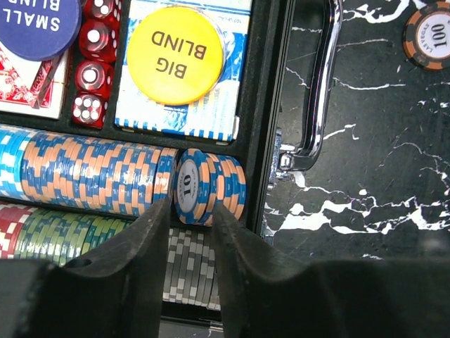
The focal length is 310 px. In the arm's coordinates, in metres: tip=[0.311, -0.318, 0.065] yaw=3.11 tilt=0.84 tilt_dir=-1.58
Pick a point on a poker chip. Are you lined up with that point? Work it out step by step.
Poker chip: at (439, 28)
Going straight down, the gripper lands at: (189, 206)
Error right in the picture ≈ 0.151 m
Error up in the picture ≈ 0.105 m
Picture right, in the arm's axes = (cos(yaw), sin(yaw)) = (cos(3.11), sin(3.11)) = (-1.000, 0.032)
Picture up, in the arm's axes = (-sin(yaw), cos(yaw)) = (-0.032, -1.000)
Move = error right × picture right + error up × picture up = 0.151 × (-1.000, 0.032) + 0.105 × (-0.032, -1.000) = (-0.154, -0.100) m
Target = tip + move = (0.311, -0.318) + (-0.154, -0.100) = (0.157, -0.418) m
Length of the move = √((-0.154)² + (-0.100)²) = 0.184 m
Lined up (within 0.02 m)? 0.184 ≥ 0.02, so no
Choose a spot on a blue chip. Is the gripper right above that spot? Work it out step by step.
Blue chip: at (36, 24)
Going straight down, the gripper lands at: (189, 206)
Error right in the picture ≈ -0.079 m
Error up in the picture ≈ 0.094 m
Picture right, in the arm's axes = (cos(yaw), sin(yaw)) = (cos(3.11), sin(3.11)) = (-1.000, 0.032)
Picture up, in the arm's axes = (-sin(yaw), cos(yaw)) = (-0.032, -1.000)
Move = error right × picture right + error up × picture up = -0.079 × (-1.000, 0.032) + 0.094 × (-0.032, -1.000) = (0.076, -0.097) m
Target = tip + move = (0.311, -0.318) + (0.076, -0.097) = (0.387, -0.415) m
Length of the move = √(0.076² + (-0.097)²) = 0.123 m
Lined up (within 0.02 m)? 0.123 ≥ 0.02, so no
